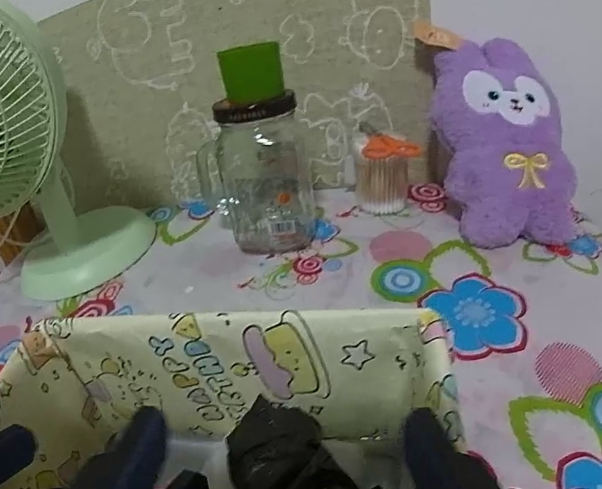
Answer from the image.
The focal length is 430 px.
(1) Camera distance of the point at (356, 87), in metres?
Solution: 0.453 metres
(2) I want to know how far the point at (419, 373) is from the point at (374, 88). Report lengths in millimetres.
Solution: 375 millimetres
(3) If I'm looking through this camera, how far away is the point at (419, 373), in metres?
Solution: 0.153 metres
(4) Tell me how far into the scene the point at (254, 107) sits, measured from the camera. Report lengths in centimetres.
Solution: 33.1 centimetres
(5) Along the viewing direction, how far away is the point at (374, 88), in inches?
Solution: 17.8 inches
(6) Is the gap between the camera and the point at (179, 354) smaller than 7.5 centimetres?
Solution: no
